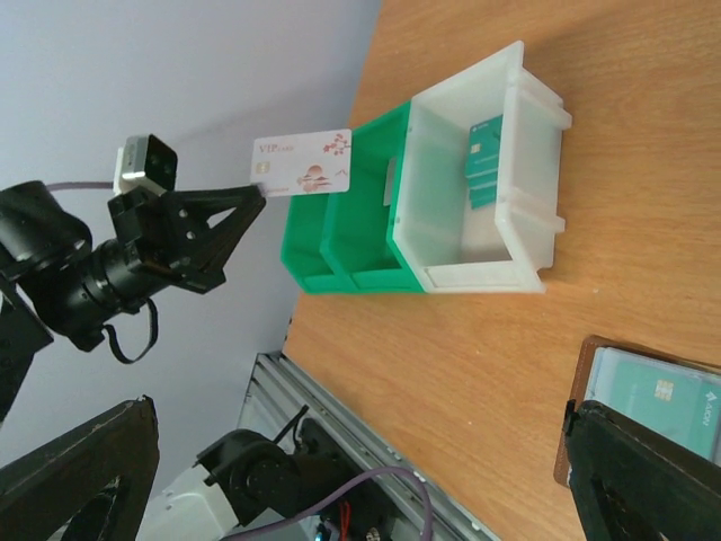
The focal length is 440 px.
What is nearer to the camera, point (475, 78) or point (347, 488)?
point (475, 78)

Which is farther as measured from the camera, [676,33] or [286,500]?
[286,500]

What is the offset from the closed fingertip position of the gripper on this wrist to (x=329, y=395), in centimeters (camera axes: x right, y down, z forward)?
(-3.7, 13.1, 47.8)

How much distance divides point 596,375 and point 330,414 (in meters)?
0.348

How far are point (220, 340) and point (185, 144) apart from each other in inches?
12.31

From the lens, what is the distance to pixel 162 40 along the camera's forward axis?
60.2cm

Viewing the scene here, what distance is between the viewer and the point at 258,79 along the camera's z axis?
678 mm

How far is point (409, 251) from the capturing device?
1.298 feet

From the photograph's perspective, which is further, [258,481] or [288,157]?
[258,481]

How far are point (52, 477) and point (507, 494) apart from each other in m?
0.349

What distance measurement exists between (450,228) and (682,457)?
366 millimetres

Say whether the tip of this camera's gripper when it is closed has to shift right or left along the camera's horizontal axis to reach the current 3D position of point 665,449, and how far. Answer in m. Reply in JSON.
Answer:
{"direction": "right", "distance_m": 0.047}

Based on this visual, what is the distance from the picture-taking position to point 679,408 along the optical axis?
252 mm

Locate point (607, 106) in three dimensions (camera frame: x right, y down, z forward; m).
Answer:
(0.194, -0.124, 0.339)

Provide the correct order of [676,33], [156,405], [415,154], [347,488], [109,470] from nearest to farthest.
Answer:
[109,470], [676,33], [415,154], [347,488], [156,405]

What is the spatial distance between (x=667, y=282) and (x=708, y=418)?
3.28 inches

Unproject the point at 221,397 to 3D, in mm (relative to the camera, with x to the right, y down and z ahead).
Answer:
(-231, 221, 749)

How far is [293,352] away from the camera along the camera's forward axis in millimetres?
674

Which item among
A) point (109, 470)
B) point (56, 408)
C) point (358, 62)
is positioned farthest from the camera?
point (358, 62)

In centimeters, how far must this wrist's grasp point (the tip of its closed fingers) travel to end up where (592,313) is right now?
27.6

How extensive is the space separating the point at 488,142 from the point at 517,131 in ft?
0.325

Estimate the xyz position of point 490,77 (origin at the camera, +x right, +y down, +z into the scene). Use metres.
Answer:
(0.108, -0.154, 0.356)

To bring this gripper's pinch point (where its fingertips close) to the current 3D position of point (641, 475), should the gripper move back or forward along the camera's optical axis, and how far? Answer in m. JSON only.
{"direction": "back", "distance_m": 0.026}

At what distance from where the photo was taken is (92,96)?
1.879 ft

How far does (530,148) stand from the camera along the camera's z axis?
1.071 feet

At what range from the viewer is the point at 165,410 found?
0.703m

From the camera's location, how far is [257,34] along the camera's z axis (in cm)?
66.5
